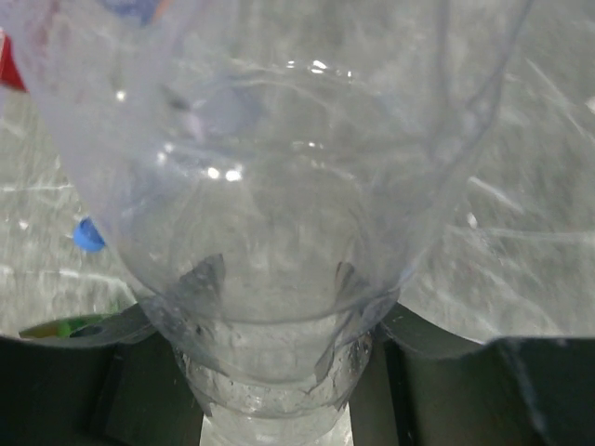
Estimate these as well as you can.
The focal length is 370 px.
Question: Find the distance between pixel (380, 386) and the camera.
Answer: 3.1 inches

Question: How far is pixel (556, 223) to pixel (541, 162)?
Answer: 1.7 inches

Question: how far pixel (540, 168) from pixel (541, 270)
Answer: 2.7 inches

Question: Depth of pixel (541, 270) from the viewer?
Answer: 9.5 inches

